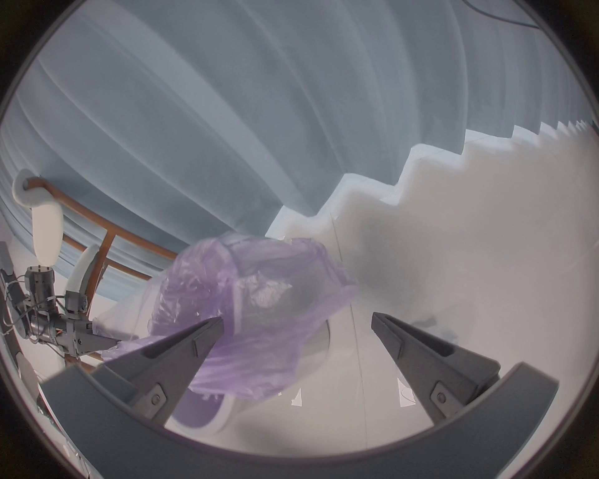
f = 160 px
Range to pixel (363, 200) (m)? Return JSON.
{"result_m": 0.360}
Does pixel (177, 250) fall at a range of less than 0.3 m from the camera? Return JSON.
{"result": false}
